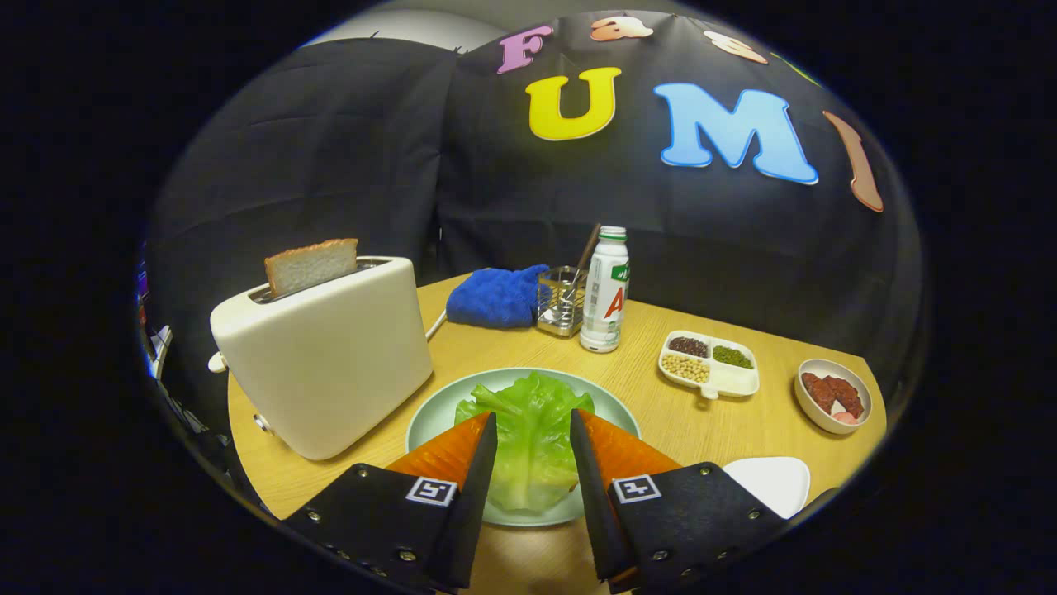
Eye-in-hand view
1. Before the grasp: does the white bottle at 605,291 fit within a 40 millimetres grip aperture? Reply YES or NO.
NO
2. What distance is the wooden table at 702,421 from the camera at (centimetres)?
I'd say 22.0 centimetres.
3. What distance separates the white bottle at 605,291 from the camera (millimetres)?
Its depth is about 356 millimetres.
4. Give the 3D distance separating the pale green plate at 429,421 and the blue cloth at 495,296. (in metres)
Estimated: 0.288 metres.
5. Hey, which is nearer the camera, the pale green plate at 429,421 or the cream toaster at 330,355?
Looks like the cream toaster.
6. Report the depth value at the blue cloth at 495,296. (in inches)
Its depth is about 18.0 inches.
